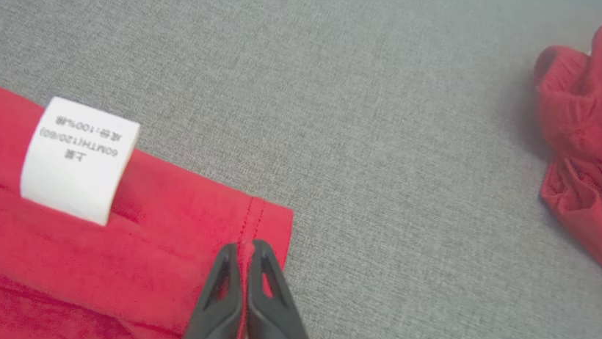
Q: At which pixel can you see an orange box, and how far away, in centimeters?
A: not visible
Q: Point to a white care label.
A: (79,160)
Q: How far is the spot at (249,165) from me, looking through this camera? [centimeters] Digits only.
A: 15.4
